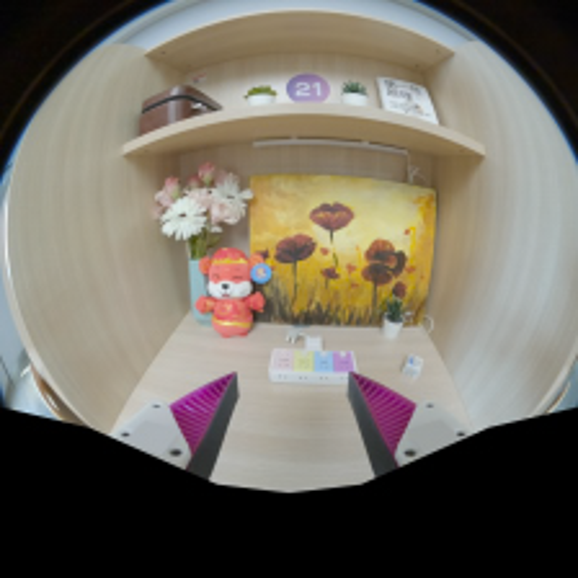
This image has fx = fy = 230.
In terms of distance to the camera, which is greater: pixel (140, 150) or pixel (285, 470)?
Pixel (140, 150).
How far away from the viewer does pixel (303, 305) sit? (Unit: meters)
0.603 m.
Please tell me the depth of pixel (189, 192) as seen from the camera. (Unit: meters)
0.459 m.
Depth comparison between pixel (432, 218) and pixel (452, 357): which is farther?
Pixel (432, 218).
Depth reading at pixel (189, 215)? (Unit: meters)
0.464 m.
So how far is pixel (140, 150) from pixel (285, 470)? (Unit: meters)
0.672 m.
